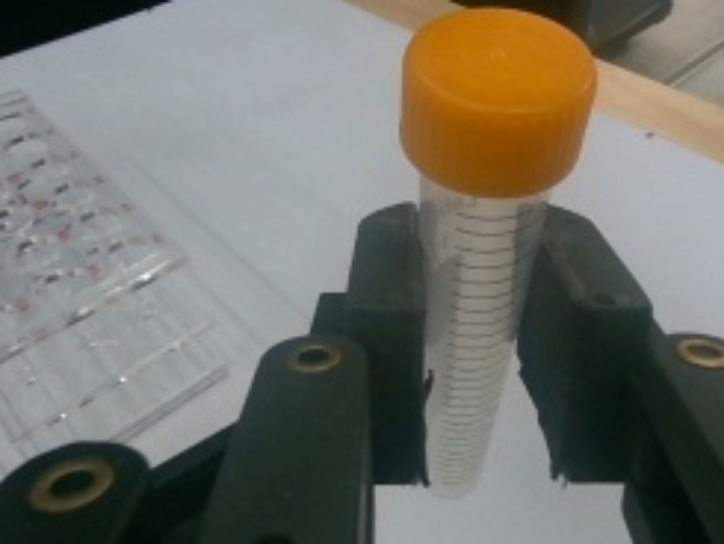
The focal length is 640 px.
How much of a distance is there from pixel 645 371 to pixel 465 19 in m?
0.046

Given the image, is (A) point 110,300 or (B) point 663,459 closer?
(B) point 663,459

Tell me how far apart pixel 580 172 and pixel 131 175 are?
0.265 m

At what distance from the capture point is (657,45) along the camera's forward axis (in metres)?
1.918

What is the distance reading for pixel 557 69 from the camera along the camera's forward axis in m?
0.066

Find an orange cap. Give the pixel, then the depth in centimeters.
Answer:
(500,104), 6.3 centimeters

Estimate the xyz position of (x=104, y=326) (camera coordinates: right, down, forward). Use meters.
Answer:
(-0.116, 0.025, 0.305)

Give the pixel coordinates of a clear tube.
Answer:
(474,341)

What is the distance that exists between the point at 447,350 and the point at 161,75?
44.0cm

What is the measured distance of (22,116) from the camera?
0.302 metres

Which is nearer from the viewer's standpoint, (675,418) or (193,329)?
(675,418)

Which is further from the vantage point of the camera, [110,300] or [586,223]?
[110,300]

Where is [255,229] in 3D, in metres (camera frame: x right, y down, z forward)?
(-0.056, -0.023, 0.351)

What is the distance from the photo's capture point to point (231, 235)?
13.72 inches

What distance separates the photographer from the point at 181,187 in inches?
14.96

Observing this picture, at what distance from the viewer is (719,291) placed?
0.976ft

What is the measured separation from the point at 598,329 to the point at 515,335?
0.023 meters

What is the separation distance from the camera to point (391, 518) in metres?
0.233

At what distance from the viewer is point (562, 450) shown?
82mm
